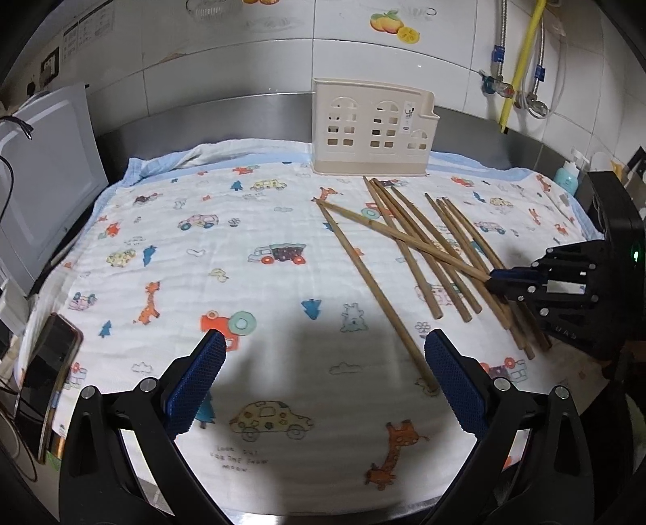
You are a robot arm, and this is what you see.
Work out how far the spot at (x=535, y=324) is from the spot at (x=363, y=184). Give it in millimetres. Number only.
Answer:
280
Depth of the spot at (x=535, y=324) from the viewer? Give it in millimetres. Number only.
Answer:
175
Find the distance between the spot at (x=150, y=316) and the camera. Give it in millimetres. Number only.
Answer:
170
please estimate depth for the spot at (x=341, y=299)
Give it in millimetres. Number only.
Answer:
197
